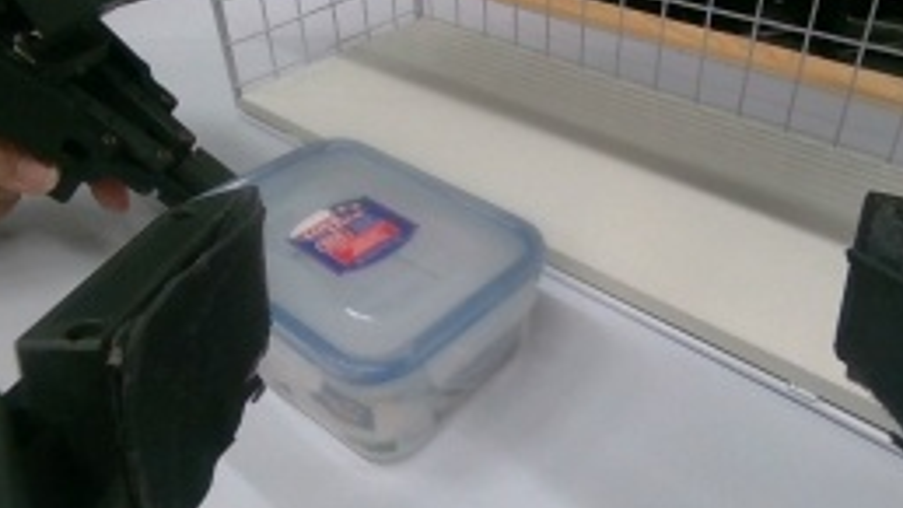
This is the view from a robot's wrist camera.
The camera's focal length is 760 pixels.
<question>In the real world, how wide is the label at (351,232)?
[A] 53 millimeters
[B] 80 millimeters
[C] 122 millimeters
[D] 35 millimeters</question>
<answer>[D]</answer>
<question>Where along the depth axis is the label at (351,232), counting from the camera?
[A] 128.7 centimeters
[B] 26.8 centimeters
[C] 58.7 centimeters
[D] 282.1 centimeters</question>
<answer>[B]</answer>
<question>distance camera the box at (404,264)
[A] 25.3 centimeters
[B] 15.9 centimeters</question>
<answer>[A]</answer>
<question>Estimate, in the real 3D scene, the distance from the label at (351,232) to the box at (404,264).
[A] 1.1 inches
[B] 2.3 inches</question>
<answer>[A]</answer>
